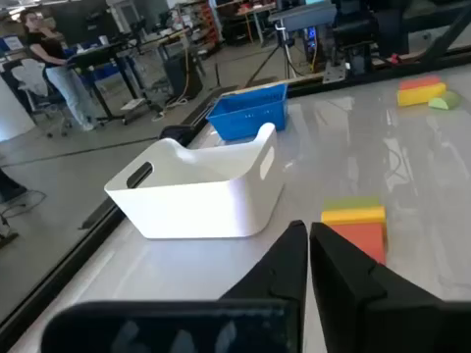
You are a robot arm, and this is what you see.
If this photo were mirrored left to right, would the light green block at (447,101) end up on the left half? Answer: yes
If a robot used the light green block at (447,101)'s position as its estimate of where the red block at (362,233) is, which way would that estimate be off in the image, right or left? Answer: right
Is the claim 'the light green block at (447,101) is nearer the camera than the red block at (362,233)' true? Answer: no
As seen from the camera, a string stretched from the gripper to the red block at (362,233) would run in which direction, right or left? Answer: right
